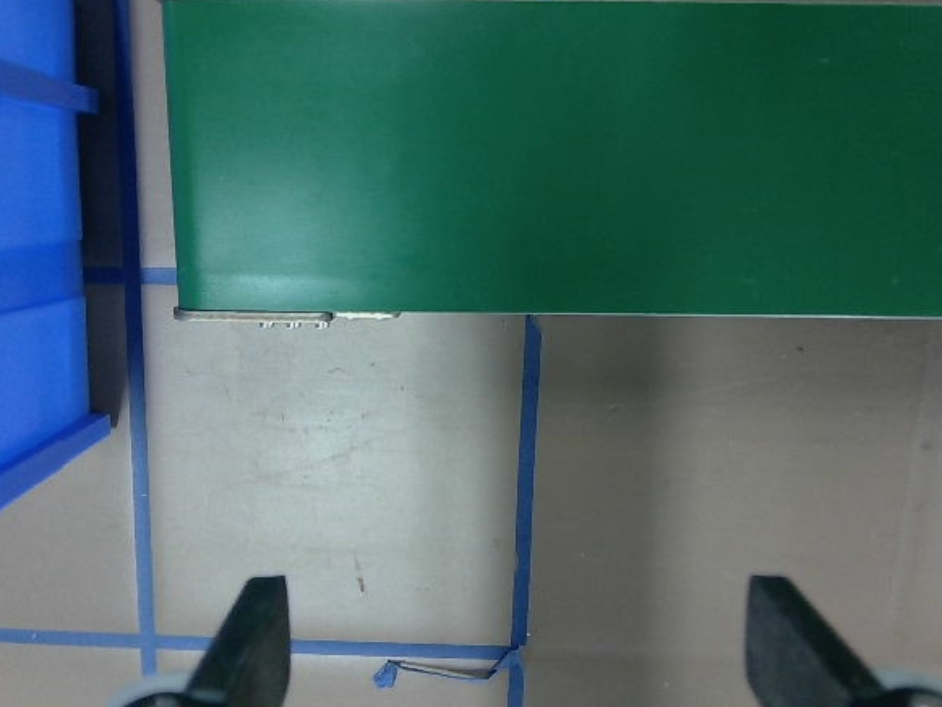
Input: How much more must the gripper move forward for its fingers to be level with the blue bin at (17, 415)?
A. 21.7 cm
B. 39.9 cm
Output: A
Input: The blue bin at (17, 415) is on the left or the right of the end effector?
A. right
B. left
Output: B
